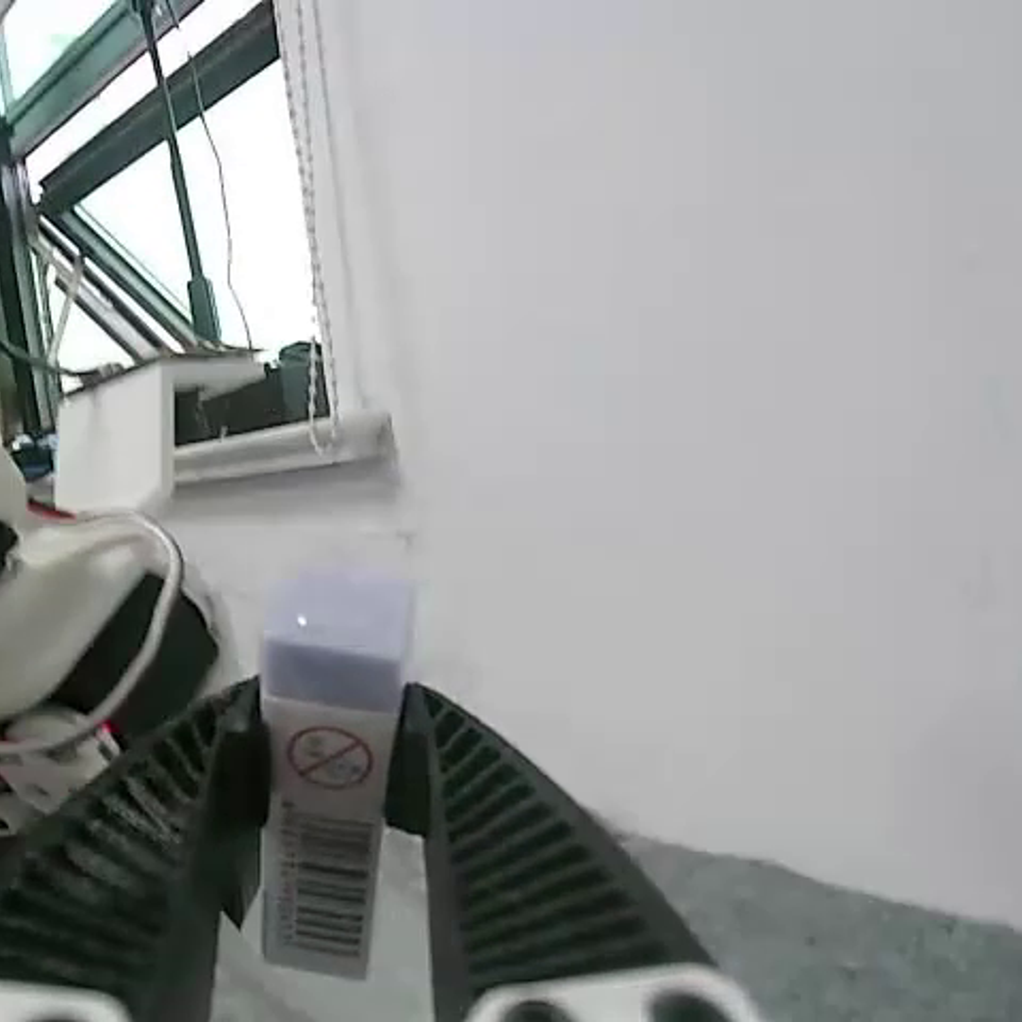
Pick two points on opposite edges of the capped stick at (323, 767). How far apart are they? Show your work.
Physical size ≈ 1.5 cm
Edges: (274, 764), (389, 773)
Size in pixels = sqrt((389 - 274)^2 + (773 - 764)^2) = 115 px
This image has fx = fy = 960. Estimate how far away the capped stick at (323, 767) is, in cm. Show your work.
Distance from the camera = focal length * physical size / size in pixels = 960 * 1.5 / 115 = 12.5 cm
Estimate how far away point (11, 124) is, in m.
1.31
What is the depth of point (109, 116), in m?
1.14
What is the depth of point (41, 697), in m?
0.18
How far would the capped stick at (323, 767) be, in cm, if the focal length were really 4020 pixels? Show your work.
Distance from the camera = focal length * physical size / size in pixels = 4020 * 1.5 / 115 = 52.4 cm
